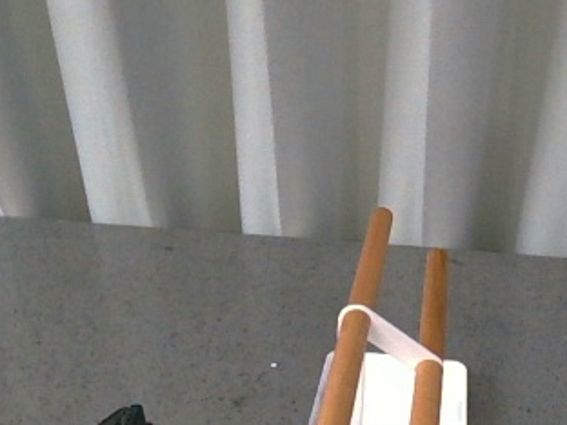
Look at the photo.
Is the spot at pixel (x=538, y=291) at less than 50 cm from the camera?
nope
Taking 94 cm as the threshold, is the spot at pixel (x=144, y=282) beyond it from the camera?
nope
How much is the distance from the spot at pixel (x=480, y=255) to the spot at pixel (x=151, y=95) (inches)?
approximately 13.8 in
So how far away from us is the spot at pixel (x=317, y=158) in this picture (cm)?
approximately 71.3 cm
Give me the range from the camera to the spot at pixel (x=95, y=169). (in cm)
approximately 75.5 cm
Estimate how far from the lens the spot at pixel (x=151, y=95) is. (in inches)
approximately 28.1 in
